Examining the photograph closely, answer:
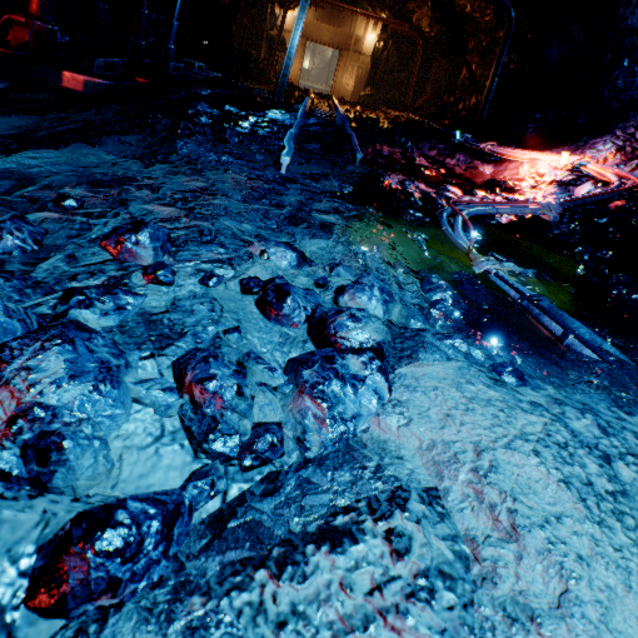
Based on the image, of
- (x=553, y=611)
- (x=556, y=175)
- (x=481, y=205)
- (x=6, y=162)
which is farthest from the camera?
(x=556, y=175)

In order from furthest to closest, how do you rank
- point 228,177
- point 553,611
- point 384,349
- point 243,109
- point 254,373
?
point 243,109 → point 228,177 → point 384,349 → point 254,373 → point 553,611

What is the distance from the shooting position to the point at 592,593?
0.83m

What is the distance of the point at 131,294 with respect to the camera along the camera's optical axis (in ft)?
4.26

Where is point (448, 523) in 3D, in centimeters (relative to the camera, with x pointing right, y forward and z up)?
(29, 92, -45)

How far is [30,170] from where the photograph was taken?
6.50ft

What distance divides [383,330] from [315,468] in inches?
25.6

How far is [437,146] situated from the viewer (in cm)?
711

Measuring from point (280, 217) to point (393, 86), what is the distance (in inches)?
826

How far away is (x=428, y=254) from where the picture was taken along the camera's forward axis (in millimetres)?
2774

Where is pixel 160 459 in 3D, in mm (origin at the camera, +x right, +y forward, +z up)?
(-361, 931, -317)

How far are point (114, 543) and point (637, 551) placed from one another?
3.62 ft

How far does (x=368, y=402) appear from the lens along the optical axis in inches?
47.4

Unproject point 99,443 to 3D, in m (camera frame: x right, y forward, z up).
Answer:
(-0.46, 0.86, -0.26)

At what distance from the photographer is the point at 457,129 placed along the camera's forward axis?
32.6 ft

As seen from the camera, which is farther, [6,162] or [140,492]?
[6,162]

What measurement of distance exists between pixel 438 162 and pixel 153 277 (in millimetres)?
6330

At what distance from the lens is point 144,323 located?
1.26 m

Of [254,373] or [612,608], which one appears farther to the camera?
[254,373]

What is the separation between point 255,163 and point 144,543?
332 centimetres

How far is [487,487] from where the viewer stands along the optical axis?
39.6 inches

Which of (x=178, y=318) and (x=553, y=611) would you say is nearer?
(x=553, y=611)

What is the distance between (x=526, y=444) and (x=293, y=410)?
0.66 metres
